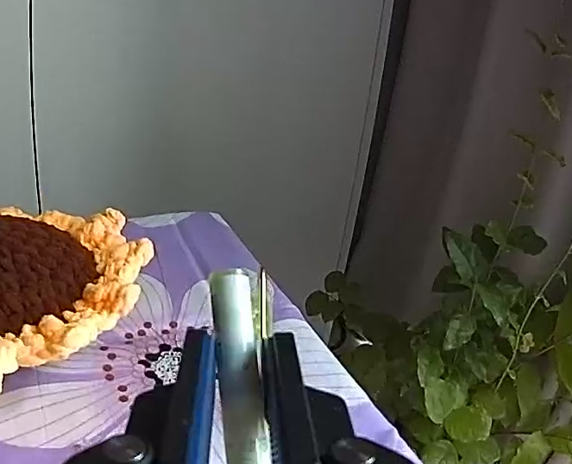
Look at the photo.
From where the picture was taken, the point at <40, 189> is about 64.3 cm away.
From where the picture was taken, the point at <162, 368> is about 33.8 cm away.
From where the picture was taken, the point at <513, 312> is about 52.8 cm away.
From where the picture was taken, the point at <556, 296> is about 60.6 cm away.
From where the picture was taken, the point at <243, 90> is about 72.4 cm away.
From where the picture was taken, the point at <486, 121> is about 72.6 cm away.
